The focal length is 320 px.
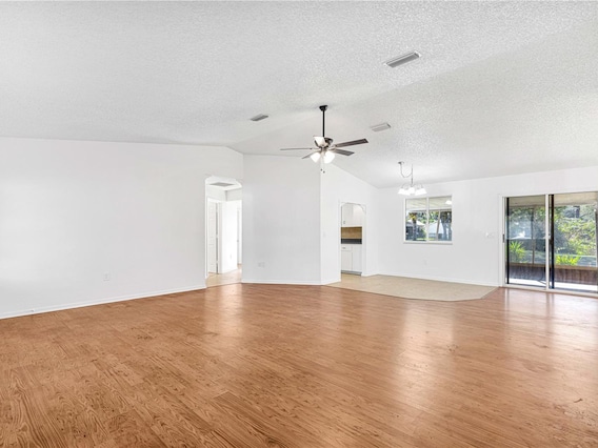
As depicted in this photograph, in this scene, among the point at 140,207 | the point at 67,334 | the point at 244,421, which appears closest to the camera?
the point at 244,421

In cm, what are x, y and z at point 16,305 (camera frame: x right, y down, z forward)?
(-423, 122, 459)

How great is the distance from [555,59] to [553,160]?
3.56m

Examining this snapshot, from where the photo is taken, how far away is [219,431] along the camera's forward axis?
1.94 metres

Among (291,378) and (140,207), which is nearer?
(291,378)

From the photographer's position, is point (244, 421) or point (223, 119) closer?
point (244, 421)

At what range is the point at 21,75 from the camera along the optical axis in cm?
293

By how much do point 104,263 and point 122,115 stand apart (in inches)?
105

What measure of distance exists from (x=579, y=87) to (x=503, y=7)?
7.38ft

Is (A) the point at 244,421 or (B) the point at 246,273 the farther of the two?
(B) the point at 246,273

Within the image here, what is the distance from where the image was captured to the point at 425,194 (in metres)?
8.40

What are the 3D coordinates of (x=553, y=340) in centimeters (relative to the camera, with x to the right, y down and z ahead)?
(288, 132, 374)

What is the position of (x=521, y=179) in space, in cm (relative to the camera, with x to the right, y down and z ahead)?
(480, -97, 708)

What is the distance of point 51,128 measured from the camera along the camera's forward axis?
4428 mm

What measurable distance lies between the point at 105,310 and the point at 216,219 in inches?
187

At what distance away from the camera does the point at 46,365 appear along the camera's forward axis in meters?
2.87

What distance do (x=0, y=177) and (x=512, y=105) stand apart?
733 cm

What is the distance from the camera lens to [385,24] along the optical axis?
2.63 metres

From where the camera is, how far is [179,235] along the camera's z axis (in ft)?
20.6

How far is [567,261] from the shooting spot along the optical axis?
21.6 ft

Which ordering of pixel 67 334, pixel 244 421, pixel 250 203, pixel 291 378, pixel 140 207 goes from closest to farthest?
pixel 244 421
pixel 291 378
pixel 67 334
pixel 140 207
pixel 250 203

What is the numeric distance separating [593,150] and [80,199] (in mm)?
8733

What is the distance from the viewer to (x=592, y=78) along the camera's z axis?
373 cm
